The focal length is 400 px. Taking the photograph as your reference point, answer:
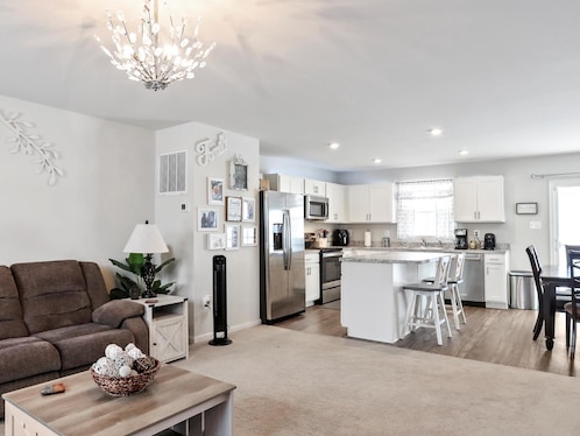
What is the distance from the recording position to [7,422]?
197 cm

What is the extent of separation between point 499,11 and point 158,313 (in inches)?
153

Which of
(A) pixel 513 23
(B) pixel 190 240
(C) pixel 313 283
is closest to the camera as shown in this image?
(A) pixel 513 23

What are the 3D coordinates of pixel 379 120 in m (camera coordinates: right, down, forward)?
(1.00, -1.11, 4.68)

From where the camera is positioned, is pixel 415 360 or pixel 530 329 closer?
pixel 415 360

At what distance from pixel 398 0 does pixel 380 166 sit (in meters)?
5.98

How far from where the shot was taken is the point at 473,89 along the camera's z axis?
3692mm

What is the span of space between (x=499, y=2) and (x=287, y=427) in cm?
282

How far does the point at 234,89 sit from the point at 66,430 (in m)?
2.79

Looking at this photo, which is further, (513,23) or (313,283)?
(313,283)

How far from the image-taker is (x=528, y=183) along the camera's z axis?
7.14m

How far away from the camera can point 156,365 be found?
7.25 feet

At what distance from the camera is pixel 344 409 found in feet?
9.62

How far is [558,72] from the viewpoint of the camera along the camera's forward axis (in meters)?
3.35

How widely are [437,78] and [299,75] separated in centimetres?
114

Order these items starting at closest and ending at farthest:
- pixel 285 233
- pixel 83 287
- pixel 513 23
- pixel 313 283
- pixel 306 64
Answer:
pixel 513 23
pixel 306 64
pixel 83 287
pixel 285 233
pixel 313 283

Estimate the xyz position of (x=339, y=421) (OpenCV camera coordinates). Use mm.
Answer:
(329, 1374, 2751)

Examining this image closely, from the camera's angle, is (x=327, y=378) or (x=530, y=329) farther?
(x=530, y=329)

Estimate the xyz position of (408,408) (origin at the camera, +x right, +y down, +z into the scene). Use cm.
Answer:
(85, 138, 298)

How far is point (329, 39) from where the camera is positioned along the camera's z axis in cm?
265

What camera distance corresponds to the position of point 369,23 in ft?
8.10

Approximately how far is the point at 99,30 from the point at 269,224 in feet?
11.3

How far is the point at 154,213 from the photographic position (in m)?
4.95
